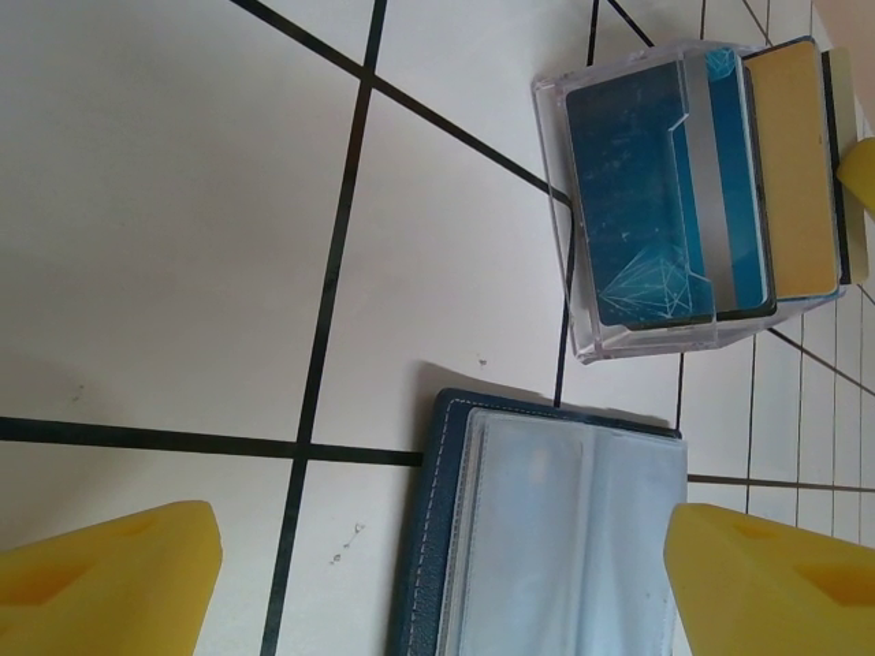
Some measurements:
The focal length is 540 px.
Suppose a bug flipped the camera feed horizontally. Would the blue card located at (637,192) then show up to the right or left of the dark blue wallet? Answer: left
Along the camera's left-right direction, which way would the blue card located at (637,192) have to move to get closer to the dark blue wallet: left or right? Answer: left
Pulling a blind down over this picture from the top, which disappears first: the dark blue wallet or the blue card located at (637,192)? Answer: the blue card
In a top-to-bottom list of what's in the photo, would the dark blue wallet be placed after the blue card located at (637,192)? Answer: yes
